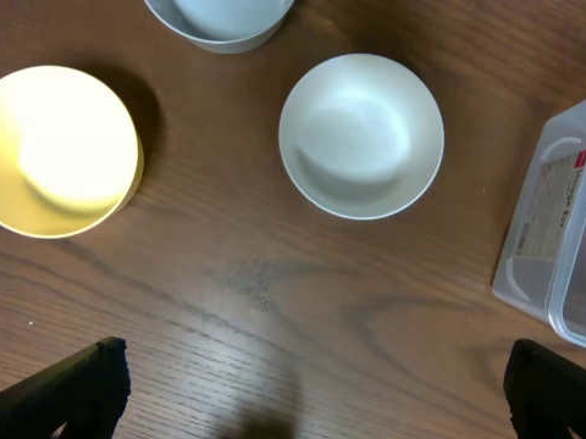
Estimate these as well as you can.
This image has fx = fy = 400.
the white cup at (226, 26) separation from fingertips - 31 centimetres.
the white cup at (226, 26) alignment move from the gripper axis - 7 centimetres to the left, 7 centimetres up.
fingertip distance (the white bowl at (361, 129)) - 26 centimetres.
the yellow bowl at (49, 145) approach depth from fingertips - 23 centimetres.
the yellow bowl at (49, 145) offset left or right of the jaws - 21 centimetres to the left.
